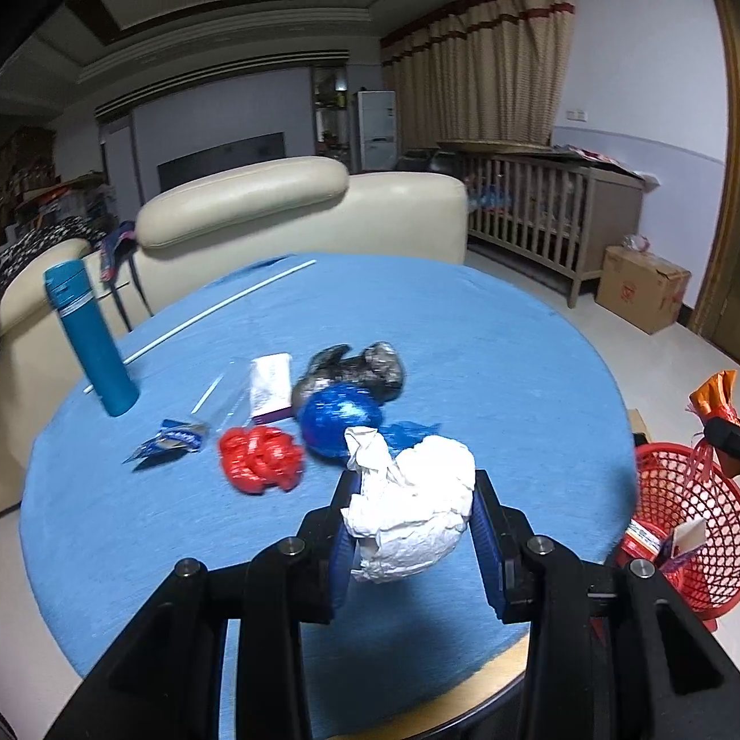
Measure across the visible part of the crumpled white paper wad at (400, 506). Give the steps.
Real size ≈ 3.6 cm
Endpoints: (349, 504), (471, 510)
Size in the image = √((471 - 349)² + (510 - 504)²) = 122 px
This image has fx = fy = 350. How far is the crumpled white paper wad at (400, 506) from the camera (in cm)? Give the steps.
Distance = focal length × real size / size in the image = 350 × 3.6 / 122 = 10.3 cm
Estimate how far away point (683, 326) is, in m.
1.779
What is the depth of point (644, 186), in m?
1.627
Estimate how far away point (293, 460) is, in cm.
27.8
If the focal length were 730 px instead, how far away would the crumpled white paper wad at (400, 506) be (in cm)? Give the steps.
Distance = focal length × real size / size in the image = 730 × 3.6 / 122 = 21.5 cm
